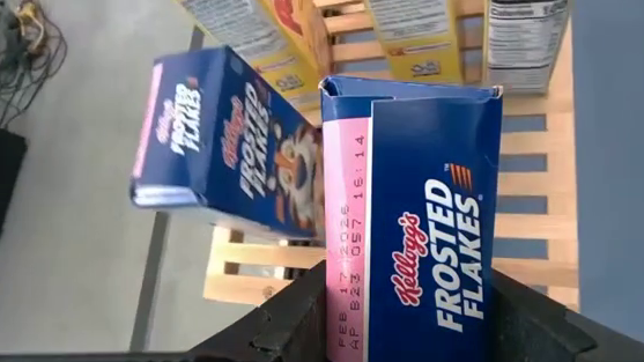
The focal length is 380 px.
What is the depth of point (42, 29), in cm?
221.6
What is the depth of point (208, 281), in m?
0.279
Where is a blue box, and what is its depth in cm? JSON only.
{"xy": [229, 168], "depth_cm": 16.2}
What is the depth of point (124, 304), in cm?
157.2
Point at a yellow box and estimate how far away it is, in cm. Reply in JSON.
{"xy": [414, 21], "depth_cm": 18.4}
